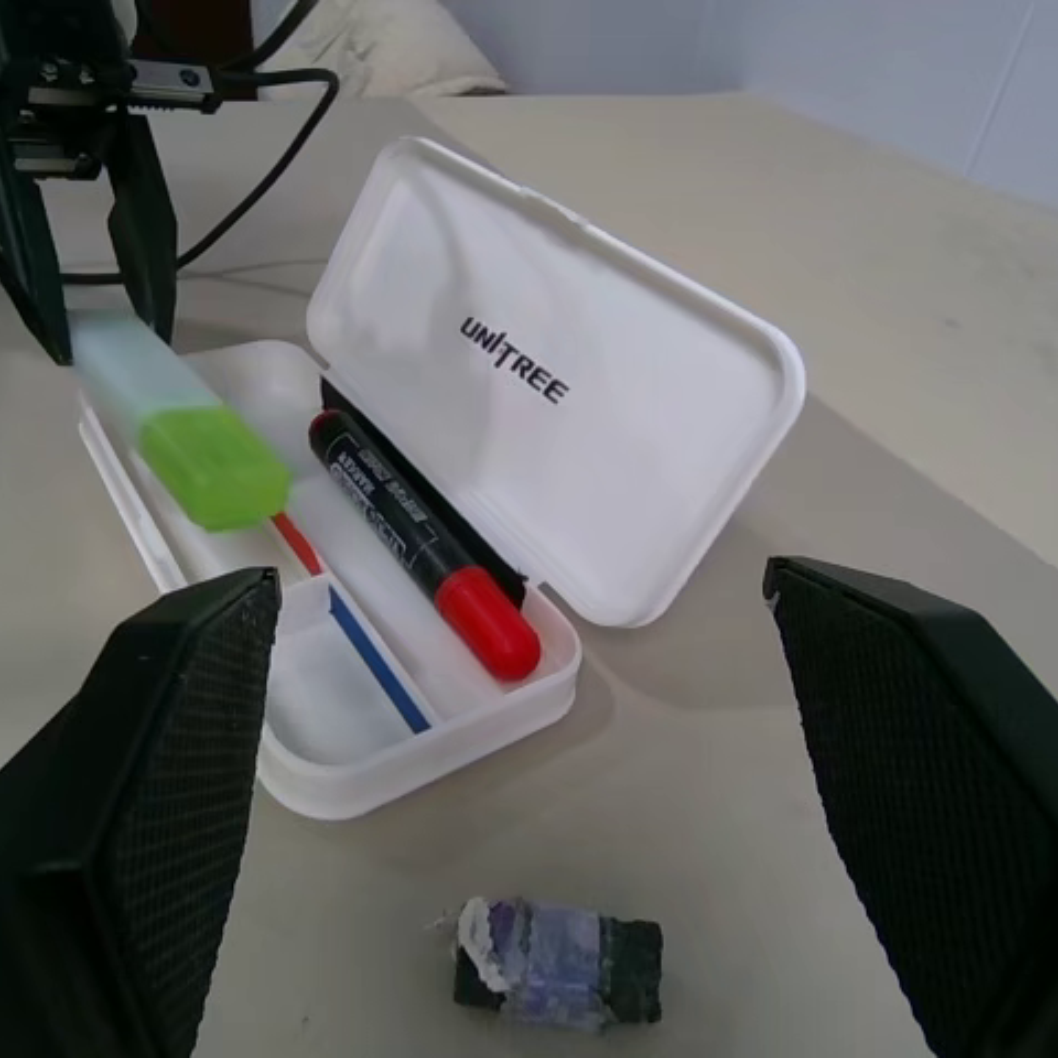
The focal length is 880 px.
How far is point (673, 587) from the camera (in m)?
0.20
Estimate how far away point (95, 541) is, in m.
0.24
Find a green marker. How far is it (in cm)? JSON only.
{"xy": [217, 468], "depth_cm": 21.4}
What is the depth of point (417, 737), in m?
0.18
